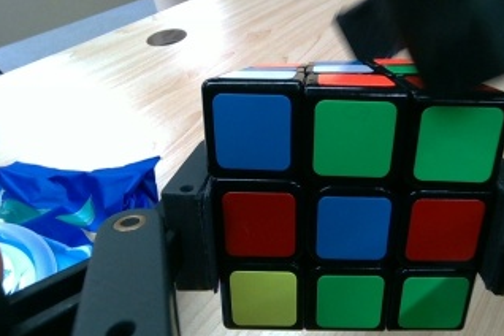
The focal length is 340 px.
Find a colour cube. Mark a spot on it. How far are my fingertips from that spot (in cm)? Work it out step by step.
Where the fingertips would meet: pixel (333, 171), depth ≈ 11.2 cm
Colour cube: pixel (355, 159), depth ≈ 7.2 cm
Ahead = object depth - fingertip depth = 7.2 - 11.2 = -4.0 cm
Right of the fingertips ≈ 0.1 cm
Down from the fingertips ≈ -0.5 cm
Straight-line distance = √(ahead² + right² + down²) = √((-4.0)² + 0.1² + (-0.5)²) = 4.0 cm
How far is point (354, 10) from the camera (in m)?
0.12
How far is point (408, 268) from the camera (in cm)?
7.9
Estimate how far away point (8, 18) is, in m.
1.21
